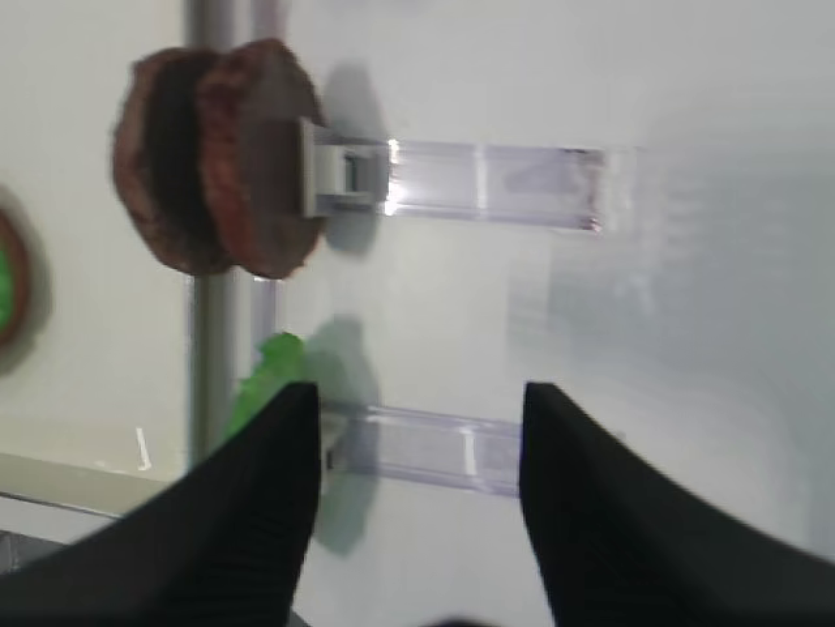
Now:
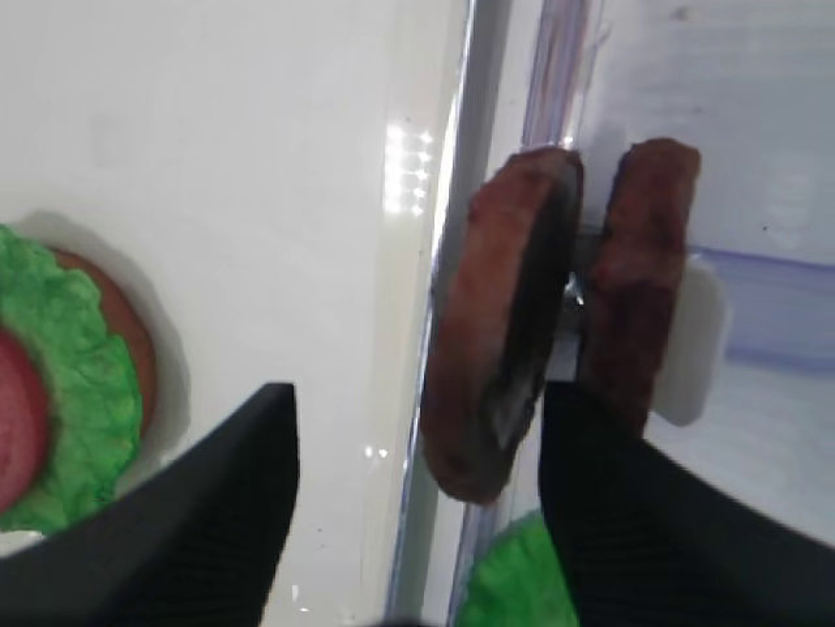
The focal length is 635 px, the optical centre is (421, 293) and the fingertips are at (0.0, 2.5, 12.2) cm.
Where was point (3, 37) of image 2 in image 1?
out of view
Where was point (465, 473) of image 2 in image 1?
[145, 223]
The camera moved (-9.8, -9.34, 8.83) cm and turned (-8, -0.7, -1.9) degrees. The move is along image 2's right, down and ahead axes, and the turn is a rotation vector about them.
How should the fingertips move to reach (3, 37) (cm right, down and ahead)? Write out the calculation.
Same point in image 1: out of view, so can't triangulate
Estimated depth: about 22.3 cm
Right of the camera = (x - centre x) * depth / focal length = (3 - 421) * 22.3 / 635 = -14.7 cm
Down from the camera = (y - centre y) * depth / focal length = (37 - 293) * 22.3 / 635 = -9.0 cm
Offset = (right, down, depth) - fingertips = (-14.7, -9.0, 22.3) - (0.0, 2.5, 12.2) = (-14.7, -11.5, 10.1) cm
Between the fingers? no
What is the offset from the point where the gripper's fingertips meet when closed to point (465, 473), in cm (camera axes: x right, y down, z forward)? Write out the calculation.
Same point in image 1: (145, 223)
Lens distortion: small
Corrected for the turn = (145, 223) rotated by (8, 0.7, 1.9) degrees = (151, 123)
Disparity in y = 123 - 473 = -350 px
Pixels from centre = 123 - 293 = -170 px
Depth = (focal length * move down - pixels from centre * move ahead) / disparity = (635 * (-9.34) - (-170) * 8.83) / (-350) = (-5930.9 - (-1501.1)) / (-350) = -4429.8 / (-350) = 12.7 cm
Right of the camera = (x - centre x) * depth / focal length = (465 - 421) * 12.7 / 635 = 0.9 cm
Down from the camera = (y - centre y) * depth / focal length = (473 - 293) * 12.7 / 635 = 3.6 cm
Offset = (right, down, depth) - fingertips = (0.9, 3.6, 12.7) - (0.0, 2.5, 12.2) = (0.9, 1.1, 0.5) cm
Between the fingers? maybe
